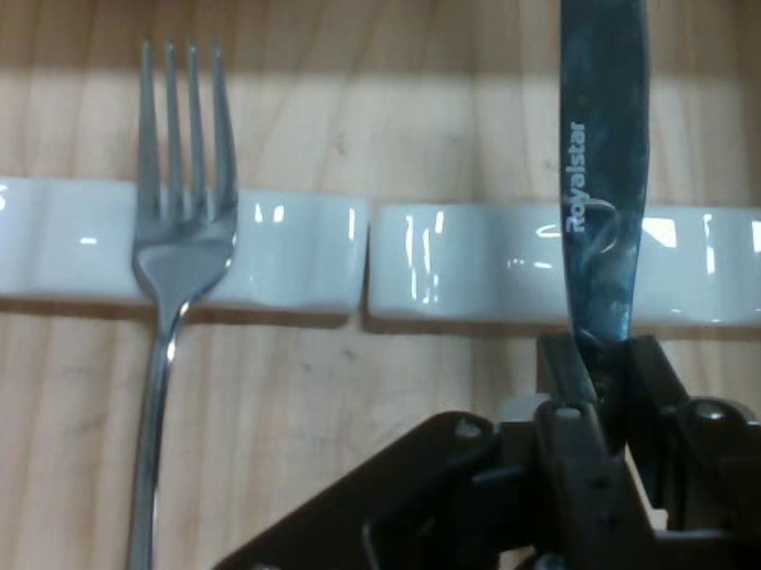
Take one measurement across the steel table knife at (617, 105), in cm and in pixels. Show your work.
True size ≈ 1.7 cm
Edges: (560, 105), (648, 105)
Size in the image = 648 - 560 = 88 px
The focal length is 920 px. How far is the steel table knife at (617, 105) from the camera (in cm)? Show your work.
Depth = focal length × true size / size in the image = 920 × 1.7 / 88 = 17.8 cm
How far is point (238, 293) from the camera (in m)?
0.23
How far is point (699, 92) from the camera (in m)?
0.27
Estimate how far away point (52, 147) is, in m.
0.26
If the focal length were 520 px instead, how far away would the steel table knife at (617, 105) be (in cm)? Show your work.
Depth = focal length × true size / size in the image = 520 × 1.7 / 88 = 10.0 cm
